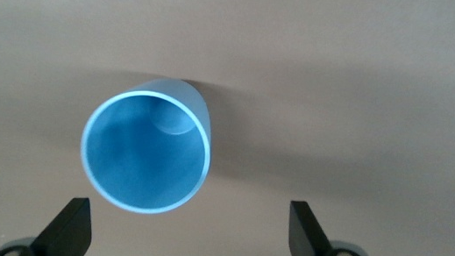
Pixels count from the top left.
- 3 inches forward along the gripper axis — would that still leave it short of the light-blue cup at pixel [145, 144]?
- yes
- If the jaws kept going straight ahead, would they pass within 1 inch of the light-blue cup at pixel [145, 144]?
- no
